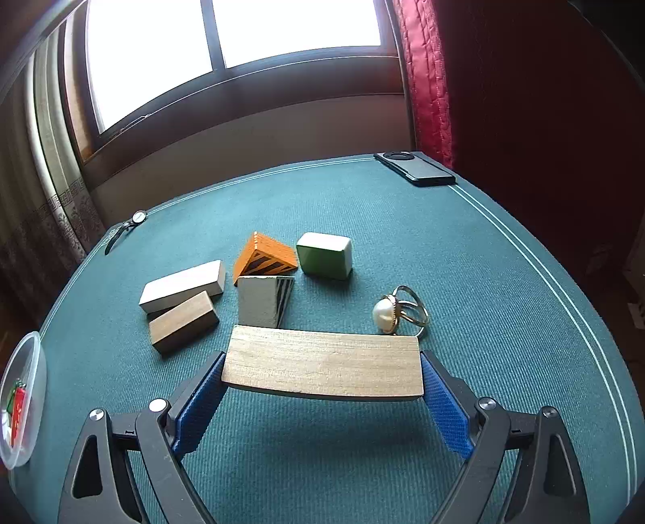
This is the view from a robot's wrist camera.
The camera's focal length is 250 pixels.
Operator: What's the spatial distance between the brown wooden block @ <184, 321> and the table @ <464, 258>? Tell me briefly.
Robot: Somewhere around 24.1 centimeters.
Operator: Depth to the orange striped wedge @ <264, 256>, please. Tell me briefly.
Robot: I'd say 19.9 centimeters.
Operator: Say which is more distant from the camera: point <526, 299> or the white block @ <182, 286>. Tell me briefly.
Robot: the white block @ <182, 286>
Operator: closer one? the wristwatch @ <126, 225> / the table @ <464, 258>
Tell me briefly.
Robot: Going with the table.
Operator: Now determine: the brown wooden block @ <184, 321> or the black phone @ <419, 171>, which is farther from the camera? Tell me briefly.
Robot: The farther one is the black phone.
Operator: How far off is the green-and-white block @ <325, 256> from whoever took this picture? Tell me briefly.
Robot: The camera is 18.8 centimeters from the green-and-white block @ <325, 256>.
Operator: I need to know which of point <475, 265> and the grey striped wedge @ <264, 300> is farther from the camera. Tell me briefly.
Robot: Point <475, 265>, by depth.
Operator: If I'm looking through this camera, how far away is point <467, 284>? Tell me briefly.
Robot: It's roughly 17.6 centimeters from the lens.
